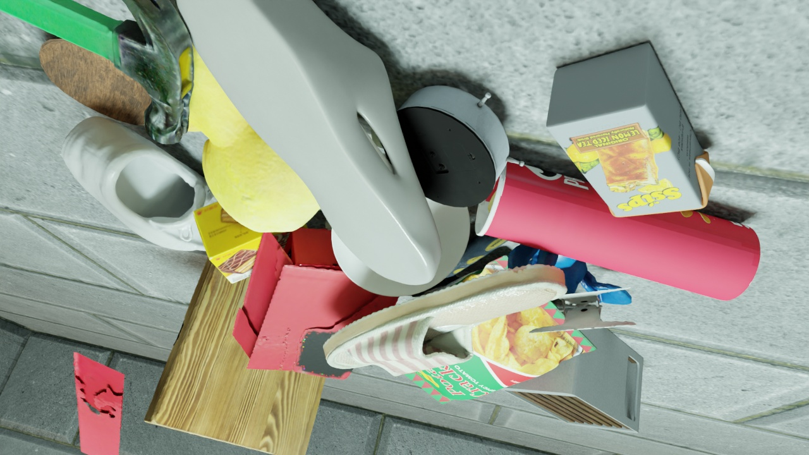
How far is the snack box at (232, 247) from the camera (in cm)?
63.9
